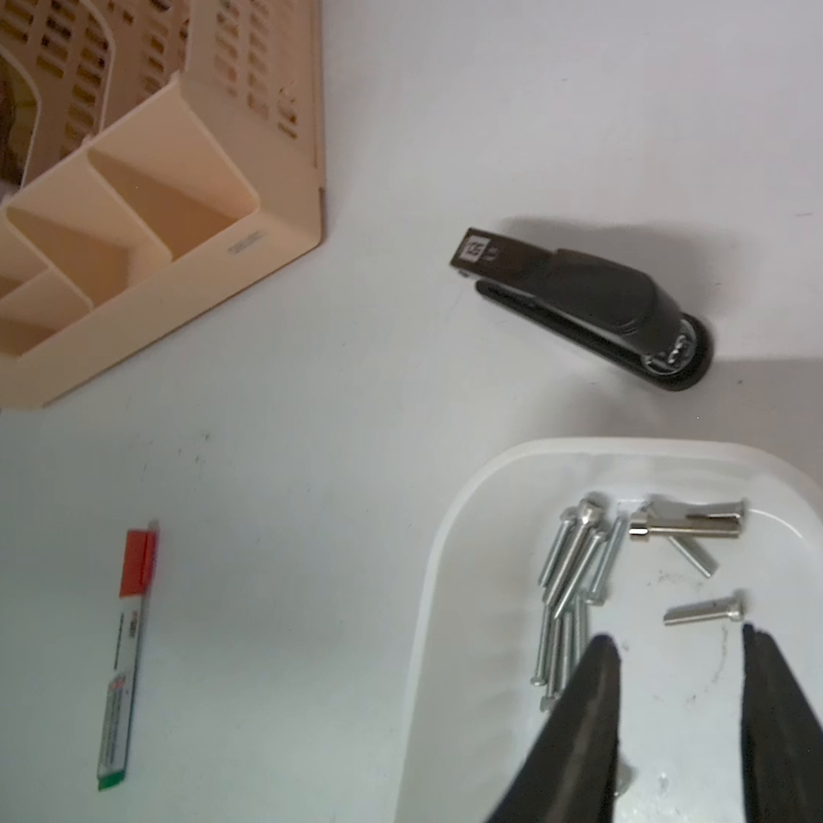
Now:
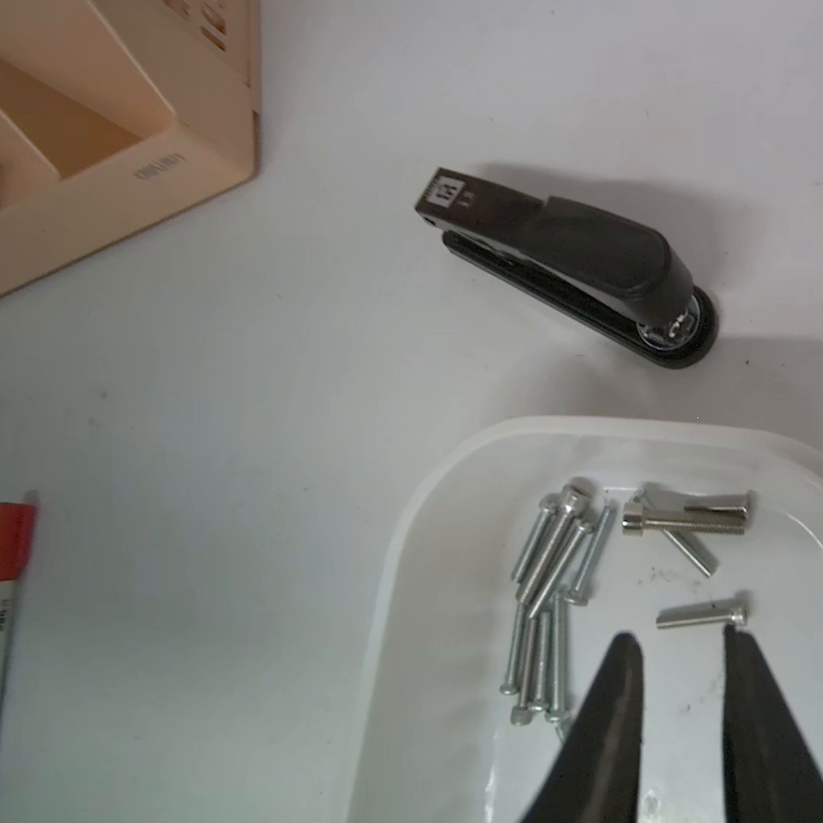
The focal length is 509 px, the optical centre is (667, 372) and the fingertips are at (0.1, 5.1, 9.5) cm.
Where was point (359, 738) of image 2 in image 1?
[405, 718]
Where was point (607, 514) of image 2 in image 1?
[619, 523]
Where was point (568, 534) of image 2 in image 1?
[585, 542]
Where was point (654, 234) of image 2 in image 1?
[643, 276]
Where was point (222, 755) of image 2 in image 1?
[303, 743]
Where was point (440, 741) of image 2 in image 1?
[477, 728]
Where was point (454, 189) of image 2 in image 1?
[481, 246]
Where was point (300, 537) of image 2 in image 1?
[363, 553]
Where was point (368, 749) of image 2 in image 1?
[413, 728]
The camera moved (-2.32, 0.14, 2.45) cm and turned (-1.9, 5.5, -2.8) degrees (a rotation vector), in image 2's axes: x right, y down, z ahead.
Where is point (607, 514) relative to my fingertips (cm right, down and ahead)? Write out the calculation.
Match in image 1: (619, 523)
Lens distortion: small
Corrected for the turn = (619, 523) rotated by (1.9, -5.5, 2.8) degrees = (563, 503)
Parallax in x = 563 − 607 = -44 px
Pixels from centre = 563 − 667 = -104 px
Depth = (focal length × move right − pixels from centre × move ahead) / parallax = (509 × (-2.32) − (-104) × 2.45) / (-44) = (-1180.88 − (-254.8)) / (-44) = -926.08 / (-44) = 21.0 cm
Right of the camera ≈ -2.5 cm
Down from the camera ≈ 5.5 cm
Offset = (right, down, depth) − fingertips = (-2.5, 5.5, 21.0) − (0.1, 5.1, 9.5) = (-2.6, 0.4, 11.5) cm
Between the fingers? no
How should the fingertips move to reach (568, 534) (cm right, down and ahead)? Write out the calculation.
Match in image 1: (585, 542)
Lens distortion: small
Corrected for the turn = (585, 542) rotated by (1.9, -5.5, 2.8) degrees = (527, 521)
Parallax in x = 527 − 568 = -41 px
Pixels from centre = 527 − 667 = -140 px
Depth = (focal length × move right − pixels from centre × move ahead) / parallax = (509 × (-2.32) − (-140) × 2.45) / (-41) = (-1180.88 − (-343)) / (-41) = -837.88 / (-41) = 20.4 cm
Right of the camera ≈ -4.0 cm
Down from the camera ≈ 6.0 cm
Offset = (right, down, depth) − fingertips = (-4.0, 6.0, 20.4) − (0.1, 5.1, 9.5) = (-4.1, 0.9, 10.9) cm
Between the fingers? no
